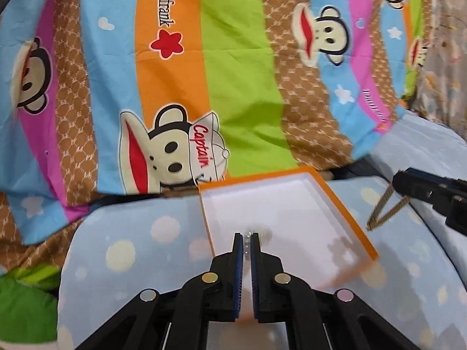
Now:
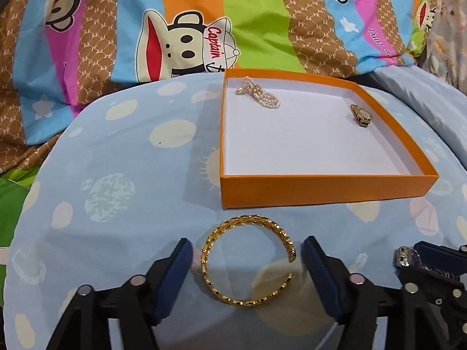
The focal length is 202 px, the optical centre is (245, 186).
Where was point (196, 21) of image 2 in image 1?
[180, 118]
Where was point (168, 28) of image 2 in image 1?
[149, 136]
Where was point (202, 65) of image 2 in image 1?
[191, 180]
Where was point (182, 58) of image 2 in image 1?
[169, 173]
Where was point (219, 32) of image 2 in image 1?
[205, 131]
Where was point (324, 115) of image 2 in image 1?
[315, 265]
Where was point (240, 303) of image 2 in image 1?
out of view
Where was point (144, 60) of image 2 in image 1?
[128, 170]
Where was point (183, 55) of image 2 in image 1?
[170, 168]
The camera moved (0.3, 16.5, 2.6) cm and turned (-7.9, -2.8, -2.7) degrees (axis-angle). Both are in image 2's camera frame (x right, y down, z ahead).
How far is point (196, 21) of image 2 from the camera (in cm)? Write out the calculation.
Same point in image 1: (180, 118)
Lens distortion: too large to triangulate
Depth by eye ≈ 30.3 cm
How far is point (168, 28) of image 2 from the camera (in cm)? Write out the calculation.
Same point in image 1: (149, 136)
Lens distortion: too large to triangulate
Depth by eye ≈ 27.4 cm
